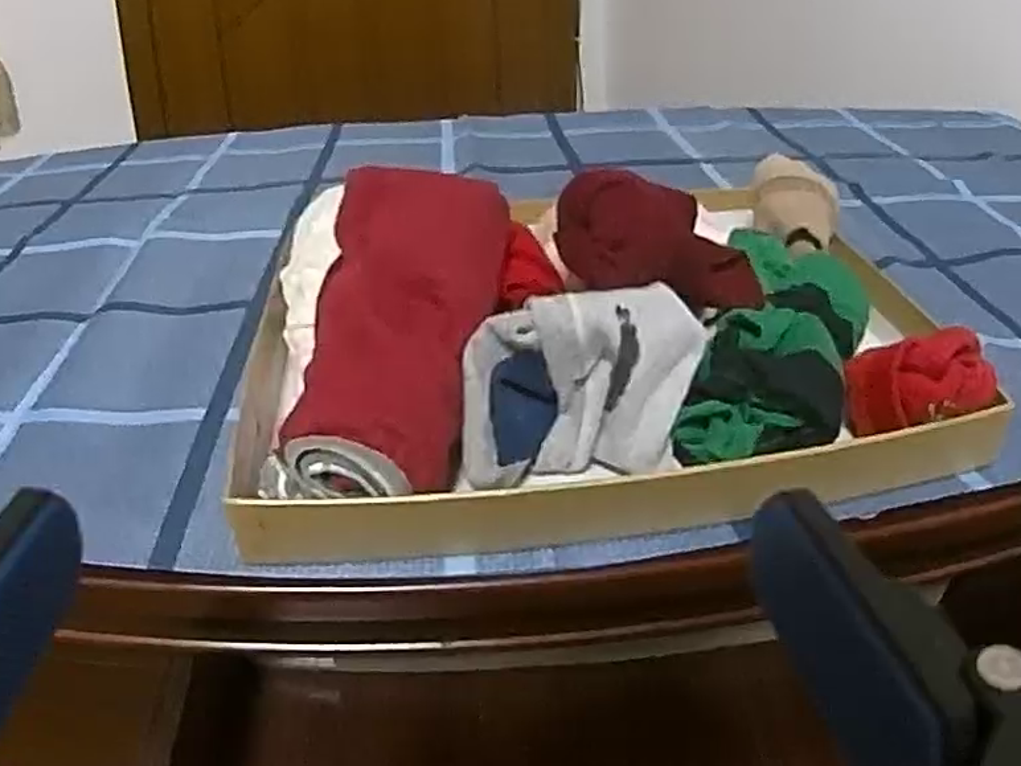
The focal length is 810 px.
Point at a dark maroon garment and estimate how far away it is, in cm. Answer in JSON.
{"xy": [409, 290], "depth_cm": 30.9}
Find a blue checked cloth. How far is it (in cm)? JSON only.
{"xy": [56, 326], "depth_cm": 43.8}
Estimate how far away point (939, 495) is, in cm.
25.8
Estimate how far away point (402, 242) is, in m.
0.314
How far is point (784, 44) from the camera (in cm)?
113.3
